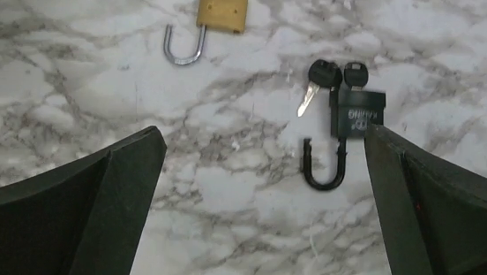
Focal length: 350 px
Swiping on a touchscreen showing this image from the silver blade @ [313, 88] straight over to the brass padlock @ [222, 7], would the swipe go left or right?
Answer:
left
So that the arms' paths don't cross, which object should the left-hand arm in the image handle, the silver blade or the brass padlock?
Answer:
the brass padlock
